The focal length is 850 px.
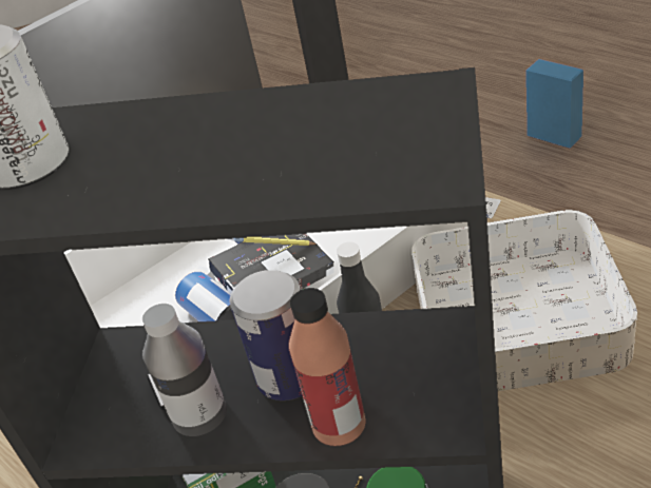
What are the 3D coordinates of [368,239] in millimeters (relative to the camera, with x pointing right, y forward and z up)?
(75, 1480, 7)

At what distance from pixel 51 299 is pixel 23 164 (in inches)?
9.16

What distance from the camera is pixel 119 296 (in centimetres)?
147.6

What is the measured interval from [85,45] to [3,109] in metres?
0.891

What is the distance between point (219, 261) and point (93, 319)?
1.307 feet

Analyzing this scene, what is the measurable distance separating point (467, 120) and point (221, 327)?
1.342 ft

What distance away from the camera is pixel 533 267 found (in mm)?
1358

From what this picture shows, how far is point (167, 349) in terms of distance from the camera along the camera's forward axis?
2.526 feet

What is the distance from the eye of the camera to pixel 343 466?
789 mm

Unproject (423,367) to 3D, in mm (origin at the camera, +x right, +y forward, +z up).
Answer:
(98, 851, -123)

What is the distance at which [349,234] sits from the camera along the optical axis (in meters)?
1.500

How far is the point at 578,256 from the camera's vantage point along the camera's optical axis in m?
1.358

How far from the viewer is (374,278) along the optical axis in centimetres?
130.2

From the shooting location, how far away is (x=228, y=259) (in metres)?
1.350

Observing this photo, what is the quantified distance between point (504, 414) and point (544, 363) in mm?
89

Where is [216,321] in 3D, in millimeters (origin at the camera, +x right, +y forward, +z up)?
(-120, 953, -86)

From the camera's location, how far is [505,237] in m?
1.350

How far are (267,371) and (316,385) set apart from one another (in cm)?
8.9
